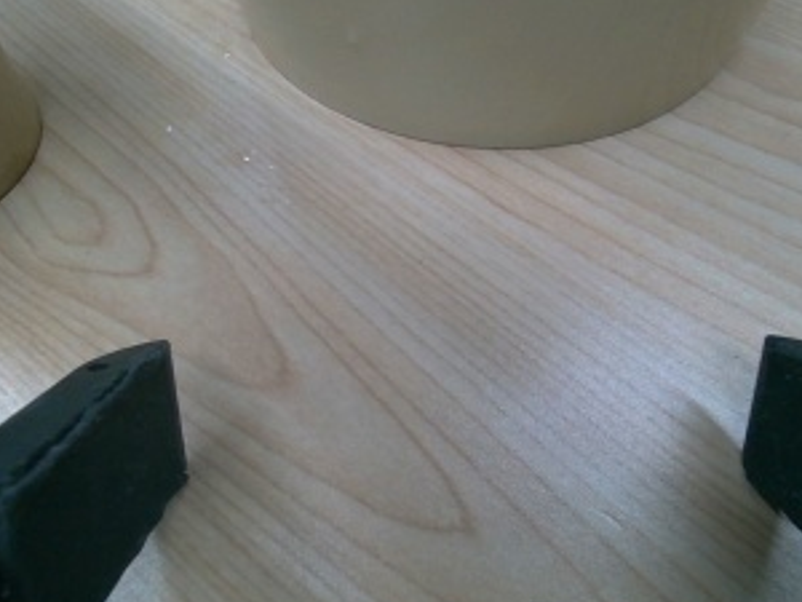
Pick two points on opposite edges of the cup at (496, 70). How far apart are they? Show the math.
Actual size ≈ 9.8 cm
Opposite edges: (282, 70), (717, 70)
Size in the image = 717 − 282 = 435 px
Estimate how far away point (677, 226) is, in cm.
11.7
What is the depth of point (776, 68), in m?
0.138
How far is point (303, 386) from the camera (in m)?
0.102
